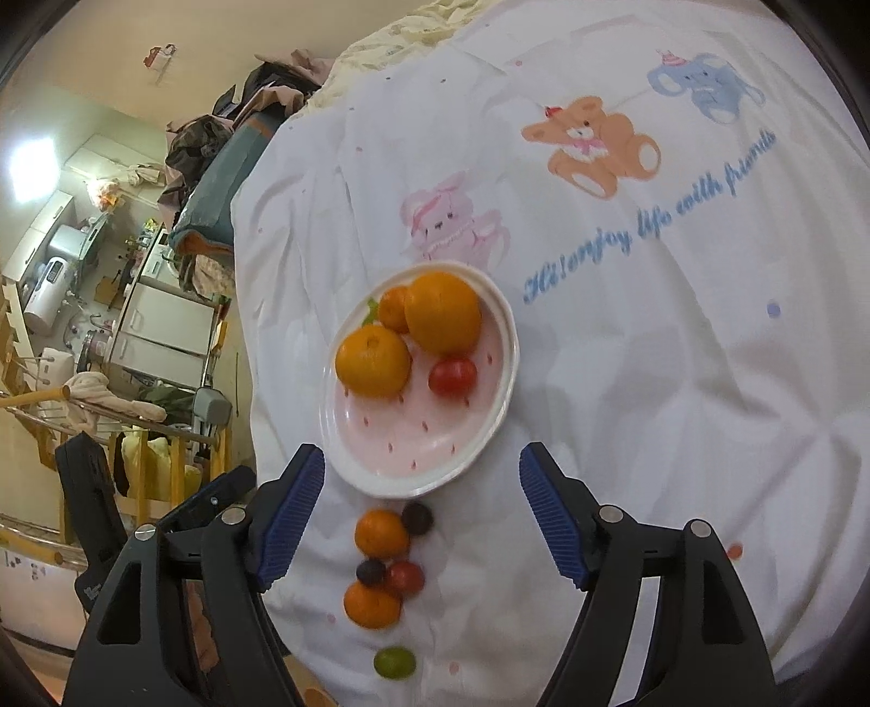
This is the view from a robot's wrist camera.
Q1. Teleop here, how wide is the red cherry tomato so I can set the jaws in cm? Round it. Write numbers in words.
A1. four centimetres

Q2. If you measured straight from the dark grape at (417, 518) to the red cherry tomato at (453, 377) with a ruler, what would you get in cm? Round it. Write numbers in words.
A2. eleven centimetres

